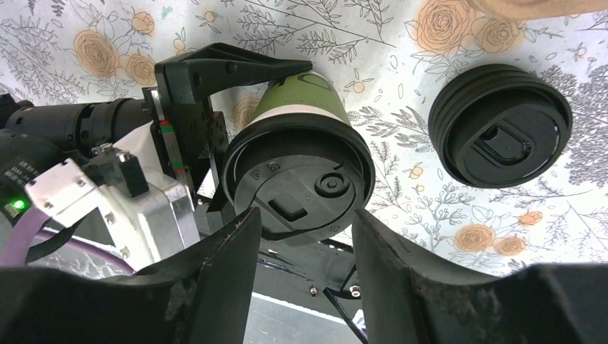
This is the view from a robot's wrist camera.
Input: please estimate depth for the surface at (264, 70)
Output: 21.2 cm
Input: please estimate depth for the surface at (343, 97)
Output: 26.7 cm
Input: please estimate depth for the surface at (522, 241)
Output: 32.4 cm
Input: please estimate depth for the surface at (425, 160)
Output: 28.9 cm
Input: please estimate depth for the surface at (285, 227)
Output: 18.4 cm
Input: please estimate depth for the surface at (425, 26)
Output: 23.1 cm
